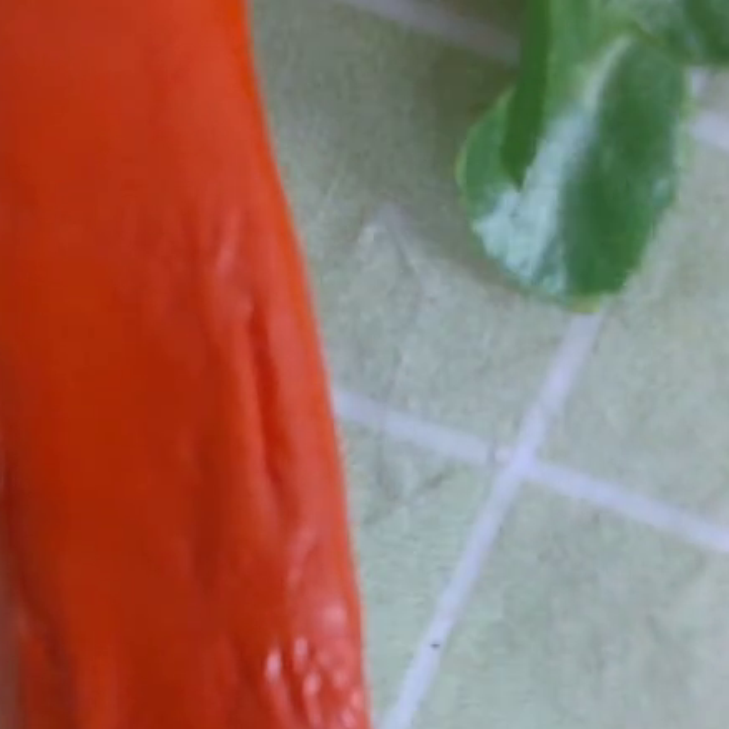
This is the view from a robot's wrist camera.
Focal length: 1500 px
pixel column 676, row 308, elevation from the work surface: 0.0 cm.
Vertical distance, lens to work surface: 15.9 cm.
